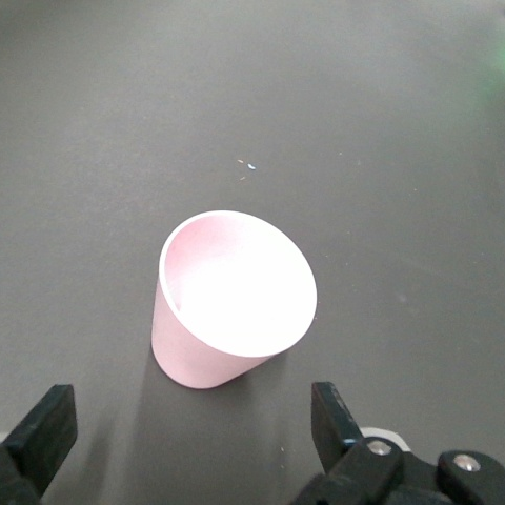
how far ahead of the gripper tips is the pink cup along its axis
(in cm) Leave out the unit.
7.7
How much should the claw move across and up or down to aim at the pink cup, in cm? Leave out the unit. Positive means left and up.
-1.8, 2.9
